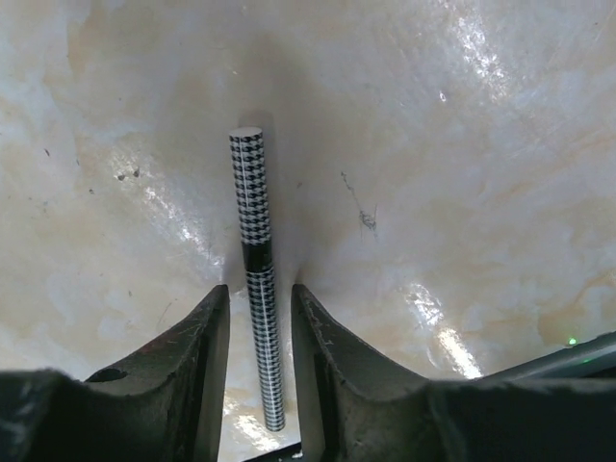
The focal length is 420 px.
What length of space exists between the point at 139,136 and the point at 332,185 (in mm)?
61

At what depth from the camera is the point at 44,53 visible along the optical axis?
0.111 m

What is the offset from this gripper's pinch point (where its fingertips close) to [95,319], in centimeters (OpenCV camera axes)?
(-6.9, 1.4, 1.3)

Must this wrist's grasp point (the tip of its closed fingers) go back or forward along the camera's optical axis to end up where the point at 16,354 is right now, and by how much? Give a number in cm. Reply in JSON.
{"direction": "forward", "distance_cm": 2.6}

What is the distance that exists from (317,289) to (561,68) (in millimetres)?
95

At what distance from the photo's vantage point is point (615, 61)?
11.1 cm

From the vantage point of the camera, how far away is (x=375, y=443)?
5.0 cm

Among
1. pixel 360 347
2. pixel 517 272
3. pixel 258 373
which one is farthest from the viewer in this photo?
pixel 258 373

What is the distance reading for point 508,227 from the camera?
0.135 metres

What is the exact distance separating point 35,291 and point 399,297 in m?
0.140

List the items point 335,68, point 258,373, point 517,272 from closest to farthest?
point 335,68, point 517,272, point 258,373

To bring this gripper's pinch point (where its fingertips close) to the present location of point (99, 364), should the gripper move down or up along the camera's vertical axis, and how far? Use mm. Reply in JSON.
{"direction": "down", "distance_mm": 37}

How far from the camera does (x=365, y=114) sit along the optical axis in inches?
4.66

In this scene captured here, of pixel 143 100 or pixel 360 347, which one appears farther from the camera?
pixel 143 100

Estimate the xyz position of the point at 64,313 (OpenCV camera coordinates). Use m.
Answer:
(-0.099, 0.033, 0.160)

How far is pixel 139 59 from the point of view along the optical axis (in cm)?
11.2

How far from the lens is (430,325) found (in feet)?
0.511

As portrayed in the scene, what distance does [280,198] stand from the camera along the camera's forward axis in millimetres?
132

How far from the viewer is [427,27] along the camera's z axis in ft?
0.352

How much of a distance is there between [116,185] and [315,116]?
0.223ft

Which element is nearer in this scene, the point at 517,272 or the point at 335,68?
the point at 335,68

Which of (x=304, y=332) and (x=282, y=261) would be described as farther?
(x=282, y=261)

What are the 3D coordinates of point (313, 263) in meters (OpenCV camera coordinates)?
(0.002, 0.011, 0.144)

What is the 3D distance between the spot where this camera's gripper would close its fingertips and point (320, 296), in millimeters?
21

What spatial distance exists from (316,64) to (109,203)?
0.265 feet

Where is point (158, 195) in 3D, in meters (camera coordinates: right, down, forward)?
(-0.049, -0.012, 0.133)

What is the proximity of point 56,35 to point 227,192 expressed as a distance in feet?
0.213
